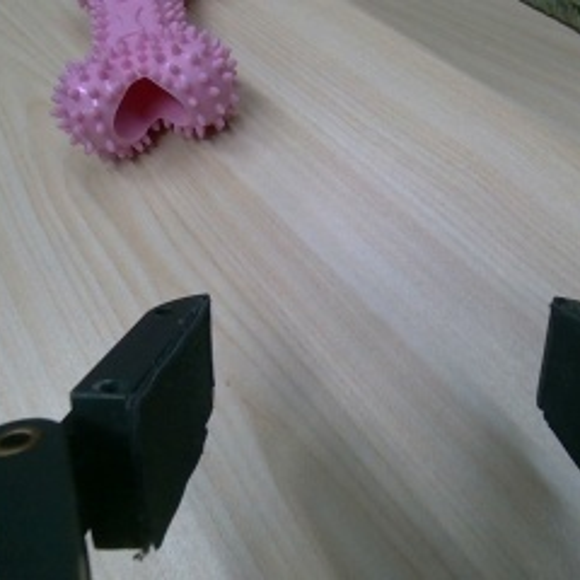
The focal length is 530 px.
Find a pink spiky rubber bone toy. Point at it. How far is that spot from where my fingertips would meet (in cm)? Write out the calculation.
Where the fingertips would meet: at (367, 320), depth ≈ 11.2 cm
Pink spiky rubber bone toy: at (153, 80), depth ≈ 15.8 cm
Ahead = object depth - fingertip depth = 15.8 - 11.2 = 4.6 cm
Right of the fingertips ≈ -6.1 cm
Down from the fingertips ≈ -6.9 cm
Straight-line distance = √(ahead² + right² + down²) = √(4.6² + (-6.1)² + (-6.9)²) = 10.3 cm
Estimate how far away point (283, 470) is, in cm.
12.3
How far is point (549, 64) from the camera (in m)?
0.174
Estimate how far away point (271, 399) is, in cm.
13.1
